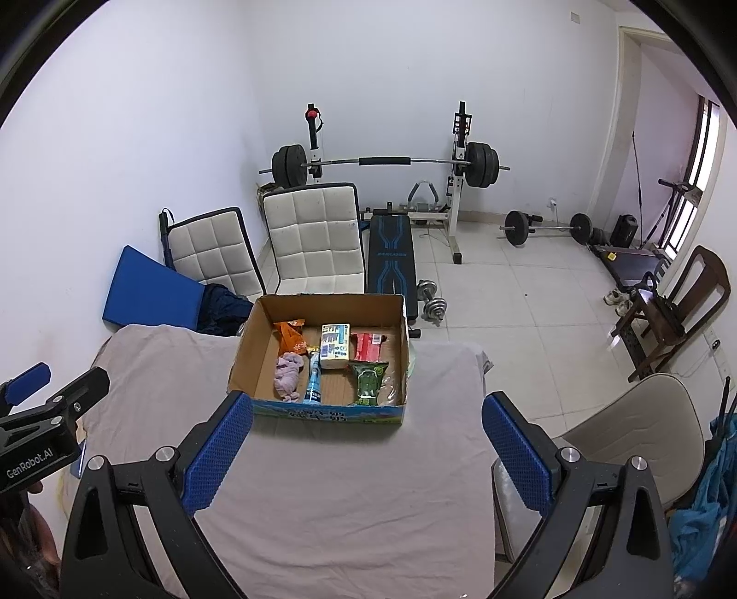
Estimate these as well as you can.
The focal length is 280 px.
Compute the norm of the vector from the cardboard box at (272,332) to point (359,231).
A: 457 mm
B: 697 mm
B
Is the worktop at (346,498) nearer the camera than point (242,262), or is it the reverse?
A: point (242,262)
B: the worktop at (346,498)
B
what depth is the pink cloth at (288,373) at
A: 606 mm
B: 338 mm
A
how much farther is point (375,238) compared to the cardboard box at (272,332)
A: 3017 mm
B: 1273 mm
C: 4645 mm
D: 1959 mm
B
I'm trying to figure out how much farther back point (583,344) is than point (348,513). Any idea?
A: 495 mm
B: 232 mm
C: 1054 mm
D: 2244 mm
C
